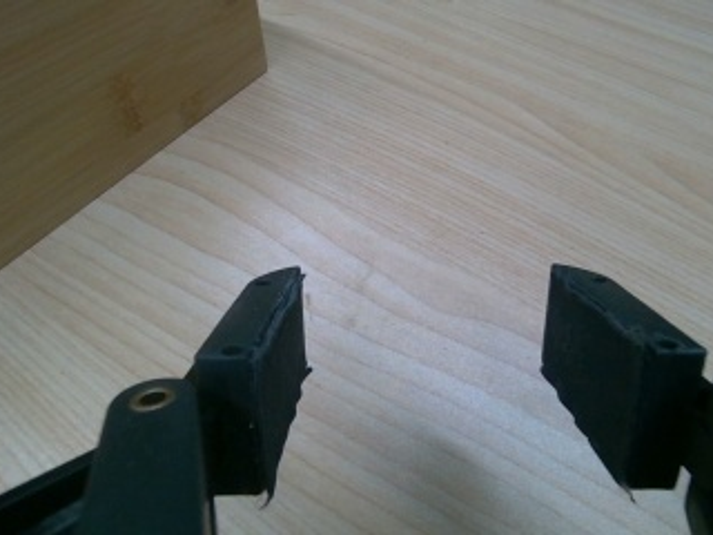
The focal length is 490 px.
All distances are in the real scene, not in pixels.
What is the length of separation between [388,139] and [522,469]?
0.133 m

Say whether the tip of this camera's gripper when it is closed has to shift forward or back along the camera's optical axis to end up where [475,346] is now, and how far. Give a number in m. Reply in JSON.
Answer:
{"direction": "forward", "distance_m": 0.035}

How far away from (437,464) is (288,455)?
4.0cm

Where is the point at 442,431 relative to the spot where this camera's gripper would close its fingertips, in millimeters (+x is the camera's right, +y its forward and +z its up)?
(8, 21, -39)

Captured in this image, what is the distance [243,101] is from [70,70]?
0.073m

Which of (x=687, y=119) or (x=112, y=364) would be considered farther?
(x=687, y=119)

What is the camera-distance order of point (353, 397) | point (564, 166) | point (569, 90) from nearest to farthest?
1. point (353, 397)
2. point (564, 166)
3. point (569, 90)

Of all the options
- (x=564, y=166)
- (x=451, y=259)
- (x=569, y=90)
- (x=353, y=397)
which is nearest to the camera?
(x=353, y=397)

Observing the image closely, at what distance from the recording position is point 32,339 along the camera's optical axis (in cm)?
14.9

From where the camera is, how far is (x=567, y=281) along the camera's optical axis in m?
0.086

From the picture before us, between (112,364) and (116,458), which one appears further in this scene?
(112,364)

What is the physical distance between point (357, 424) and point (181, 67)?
0.145 meters

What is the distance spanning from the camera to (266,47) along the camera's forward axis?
23.6 centimetres

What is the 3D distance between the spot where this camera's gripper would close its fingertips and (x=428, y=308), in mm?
44

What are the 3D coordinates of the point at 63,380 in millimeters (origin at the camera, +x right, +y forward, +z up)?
(-83, 142, -32)

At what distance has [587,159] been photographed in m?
0.193

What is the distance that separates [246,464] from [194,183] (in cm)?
13.6

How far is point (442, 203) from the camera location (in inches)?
7.07

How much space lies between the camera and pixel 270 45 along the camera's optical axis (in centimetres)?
23.7

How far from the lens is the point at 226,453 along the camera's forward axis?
71 mm

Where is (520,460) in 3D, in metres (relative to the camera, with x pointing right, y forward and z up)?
(0.044, 0.127, -0.052)

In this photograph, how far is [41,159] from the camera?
15.7 centimetres

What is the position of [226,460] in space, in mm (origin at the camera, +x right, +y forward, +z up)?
(-19, 71, -28)

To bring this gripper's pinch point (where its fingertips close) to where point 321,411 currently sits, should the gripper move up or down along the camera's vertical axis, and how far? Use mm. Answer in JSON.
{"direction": "down", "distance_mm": 34}

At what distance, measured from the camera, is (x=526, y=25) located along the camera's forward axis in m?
0.252

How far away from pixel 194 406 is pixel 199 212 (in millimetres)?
124

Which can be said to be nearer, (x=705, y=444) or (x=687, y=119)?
(x=705, y=444)
